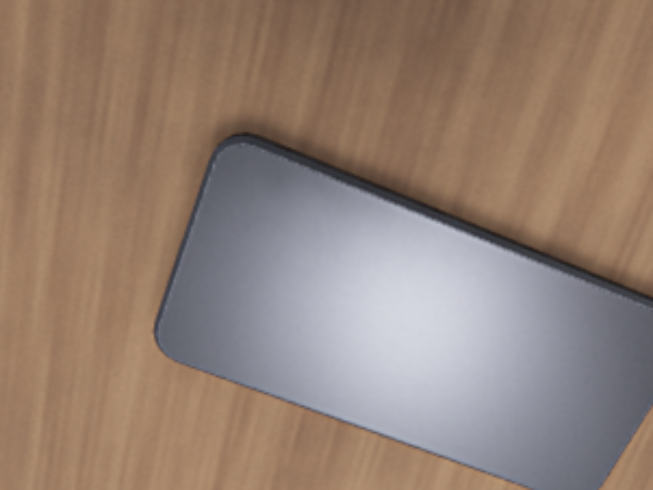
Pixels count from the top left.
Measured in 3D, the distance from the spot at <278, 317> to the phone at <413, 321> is 4 cm.
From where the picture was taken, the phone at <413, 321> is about 24 cm away.
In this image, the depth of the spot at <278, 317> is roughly 24 cm.
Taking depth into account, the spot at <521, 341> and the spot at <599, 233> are 4 cm apart.
